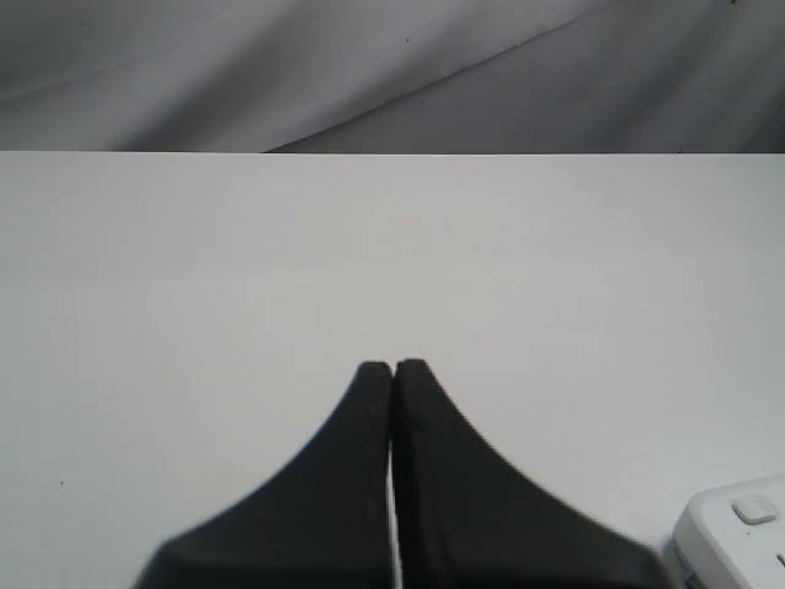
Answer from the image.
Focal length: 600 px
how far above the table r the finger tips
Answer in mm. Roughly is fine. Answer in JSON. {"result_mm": 167}
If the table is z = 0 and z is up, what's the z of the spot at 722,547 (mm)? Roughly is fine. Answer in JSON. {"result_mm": 25}
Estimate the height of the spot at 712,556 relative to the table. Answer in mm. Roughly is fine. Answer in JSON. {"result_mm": 21}
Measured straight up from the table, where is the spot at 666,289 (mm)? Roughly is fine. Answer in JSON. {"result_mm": 0}
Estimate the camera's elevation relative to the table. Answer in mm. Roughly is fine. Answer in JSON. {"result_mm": 259}
